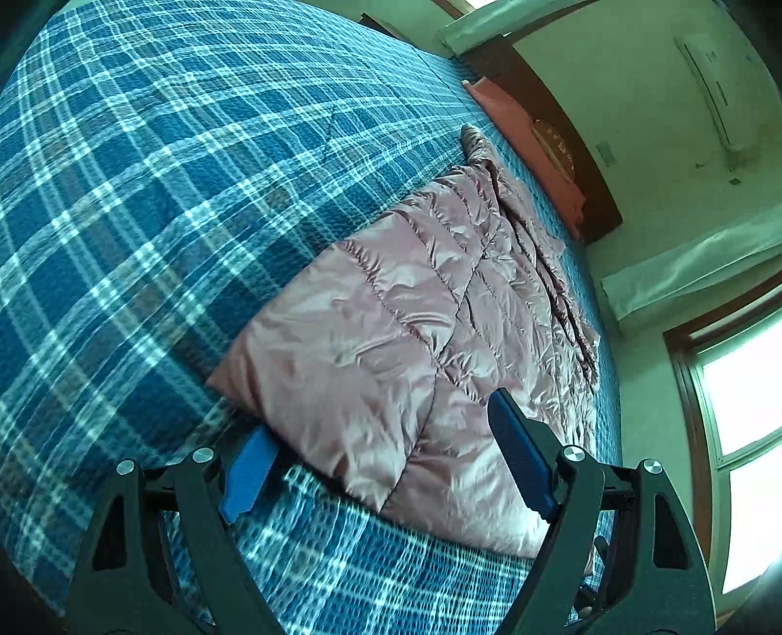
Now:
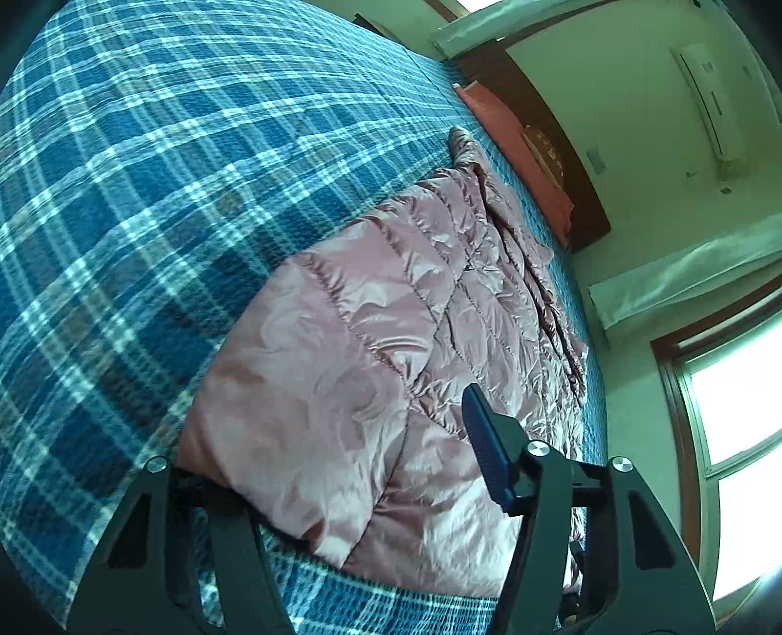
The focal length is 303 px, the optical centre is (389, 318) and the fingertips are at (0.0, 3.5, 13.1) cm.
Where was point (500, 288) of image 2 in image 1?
[513, 277]
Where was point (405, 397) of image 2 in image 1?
[432, 365]
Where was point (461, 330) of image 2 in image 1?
[479, 312]
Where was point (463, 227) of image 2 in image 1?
[478, 220]
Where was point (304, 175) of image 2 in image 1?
[337, 174]
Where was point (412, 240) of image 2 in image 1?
[435, 230]
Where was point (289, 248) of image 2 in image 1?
[330, 237]
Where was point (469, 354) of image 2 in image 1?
[487, 333]
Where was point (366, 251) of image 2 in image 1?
[396, 240]
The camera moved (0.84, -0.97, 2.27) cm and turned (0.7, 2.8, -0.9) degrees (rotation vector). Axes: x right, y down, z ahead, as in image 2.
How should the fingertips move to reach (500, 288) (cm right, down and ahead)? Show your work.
Match in image 1: (513, 277)
Lens distortion: small
Corrected for the turn = (513, 277) rotated by (-0.7, -2.8, 0.9) degrees = (496, 283)
Parallax in y = 283 - 288 = -5 px, too small to triangulate
Depth by eye ≈ 28.9 cm
Right of the camera ≈ 11.1 cm
Down from the camera ≈ -2.9 cm
From the fingertips = (right, down, depth) - fingertips = (11.1, -2.9, 28.9) - (0.0, 3.5, 13.1) = (11.1, -6.4, 15.8) cm
Between the fingers? no
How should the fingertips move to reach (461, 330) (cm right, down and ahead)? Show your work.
Match in image 1: (479, 312)
Lens distortion: too large to triangulate
Depth by eye ≈ 20.3 cm
Right of the camera = (x - centre x) × depth / focal length = (461 - 389) × 20.3 / 303 = 4.8 cm
Down from the camera = (y - centre y) × depth / focal length = (330 - 318) × 20.3 / 303 = 0.8 cm
From the fingertips = (right, down, depth) - fingertips = (4.8, 0.8, 20.3) - (0.0, 3.5, 13.1) = (4.8, -2.7, 7.2) cm
Between the fingers? no
